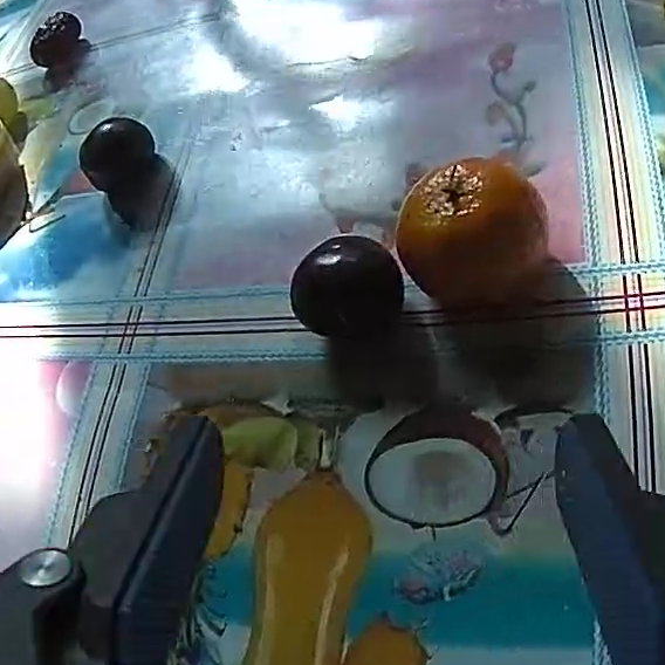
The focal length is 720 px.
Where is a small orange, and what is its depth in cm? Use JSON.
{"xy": [474, 226], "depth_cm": 16.3}
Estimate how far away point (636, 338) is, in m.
0.17
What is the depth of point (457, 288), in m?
0.17
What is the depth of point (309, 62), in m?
0.26
